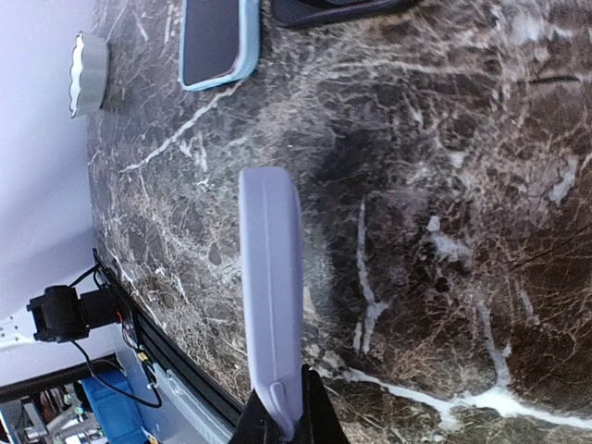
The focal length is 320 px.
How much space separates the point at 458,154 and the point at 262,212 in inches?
2.86

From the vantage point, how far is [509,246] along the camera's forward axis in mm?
86

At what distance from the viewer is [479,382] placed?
0.316ft

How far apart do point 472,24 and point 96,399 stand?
84.9 cm

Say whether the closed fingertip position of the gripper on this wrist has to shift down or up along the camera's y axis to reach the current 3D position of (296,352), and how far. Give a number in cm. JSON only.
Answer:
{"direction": "up", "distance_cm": 2.4}

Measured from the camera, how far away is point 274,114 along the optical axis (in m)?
0.15

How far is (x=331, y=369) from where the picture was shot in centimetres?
15.2

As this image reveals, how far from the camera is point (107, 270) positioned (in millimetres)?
523

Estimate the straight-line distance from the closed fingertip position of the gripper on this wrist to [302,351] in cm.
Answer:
7.5

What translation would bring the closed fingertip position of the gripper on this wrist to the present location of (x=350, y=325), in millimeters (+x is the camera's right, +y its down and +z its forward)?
(29, -5, 46)

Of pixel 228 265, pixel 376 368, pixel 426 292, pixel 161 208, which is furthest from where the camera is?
pixel 161 208

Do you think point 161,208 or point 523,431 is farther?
point 161,208

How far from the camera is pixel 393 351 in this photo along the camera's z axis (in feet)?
0.41

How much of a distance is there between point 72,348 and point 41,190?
1.236 ft

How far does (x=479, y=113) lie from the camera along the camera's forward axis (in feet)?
0.28

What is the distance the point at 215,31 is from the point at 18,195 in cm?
60.5

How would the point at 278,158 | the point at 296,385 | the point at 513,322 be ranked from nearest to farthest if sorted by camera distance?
the point at 296,385 → the point at 513,322 → the point at 278,158

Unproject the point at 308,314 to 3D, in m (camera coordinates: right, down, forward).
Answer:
(0.011, 0.047, 0.158)

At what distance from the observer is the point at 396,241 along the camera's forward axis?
0.12m

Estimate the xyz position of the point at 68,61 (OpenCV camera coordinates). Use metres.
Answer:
(-0.465, -0.343, 0.503)

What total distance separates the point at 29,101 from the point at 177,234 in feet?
1.79

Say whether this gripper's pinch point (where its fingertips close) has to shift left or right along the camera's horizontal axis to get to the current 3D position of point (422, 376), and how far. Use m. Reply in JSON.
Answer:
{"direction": "right", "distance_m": 0.056}

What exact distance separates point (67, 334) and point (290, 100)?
46.3 centimetres

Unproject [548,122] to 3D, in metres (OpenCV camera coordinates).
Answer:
(0.079, -0.030, 0.070)

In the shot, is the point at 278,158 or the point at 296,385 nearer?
the point at 296,385

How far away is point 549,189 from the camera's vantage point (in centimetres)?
7.4

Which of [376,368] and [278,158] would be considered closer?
[376,368]
